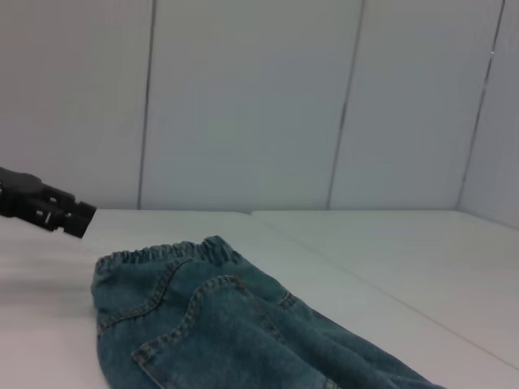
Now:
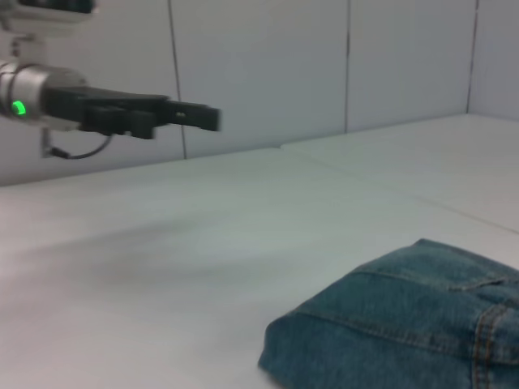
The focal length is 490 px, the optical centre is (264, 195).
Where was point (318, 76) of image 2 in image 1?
[305, 142]
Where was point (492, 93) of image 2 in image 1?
[488, 193]
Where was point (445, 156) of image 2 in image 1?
[438, 255]
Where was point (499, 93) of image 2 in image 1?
[496, 195]
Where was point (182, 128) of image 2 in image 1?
[140, 174]
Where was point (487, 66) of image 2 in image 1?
[486, 164]
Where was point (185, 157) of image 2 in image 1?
[138, 207]
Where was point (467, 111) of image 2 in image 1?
[457, 208]
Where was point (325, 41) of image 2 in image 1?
[319, 106]
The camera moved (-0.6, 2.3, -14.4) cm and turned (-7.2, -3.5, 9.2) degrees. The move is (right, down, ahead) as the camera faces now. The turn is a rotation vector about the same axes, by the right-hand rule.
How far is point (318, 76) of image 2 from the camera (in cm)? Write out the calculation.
In image 1: (305, 142)
Lens distortion: small
Without the rotation = (305, 142) rotated by (7.2, 3.5, -9.2) degrees = (322, 70)
Parallax in y = 70 - 76 = -6 px, too small to triangulate
Estimated depth ≈ 103.9 cm
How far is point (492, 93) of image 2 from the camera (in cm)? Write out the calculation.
In image 1: (488, 193)
Lens distortion: small
Without the rotation = (488, 193) rotated by (7.2, 3.5, -9.2) degrees = (520, 90)
Parallax in x = 520 - 492 = 28 px
Pixels from centre = 520 - 264 = 256 px
Depth = (focal length · move right - pixels from centre · move ahead) / parallax = (490 · (-0.6) - 256 · (-14.4)) / 28 = (-294 - (-3686.4)) / 28 = 3392.4 / 28 = 121.2 cm
